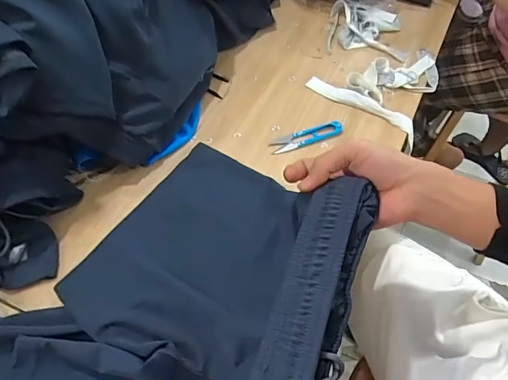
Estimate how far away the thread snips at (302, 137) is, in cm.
65.1
